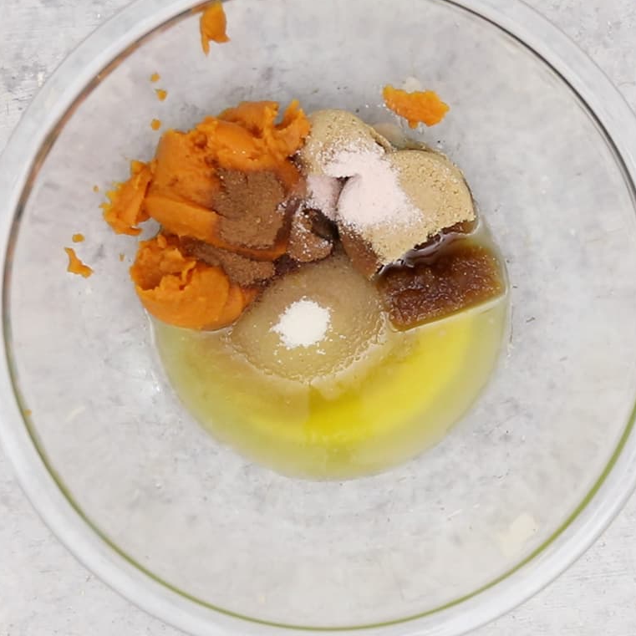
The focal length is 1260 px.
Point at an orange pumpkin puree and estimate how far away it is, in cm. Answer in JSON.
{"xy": [197, 209], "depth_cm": 43.0}
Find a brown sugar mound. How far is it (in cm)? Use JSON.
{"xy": [440, 282], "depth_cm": 47.1}
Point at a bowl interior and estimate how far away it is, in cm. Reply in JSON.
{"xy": [410, 501], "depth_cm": 47.0}
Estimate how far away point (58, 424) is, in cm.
45.4
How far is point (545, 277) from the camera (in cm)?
46.8
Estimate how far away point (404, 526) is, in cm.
46.6
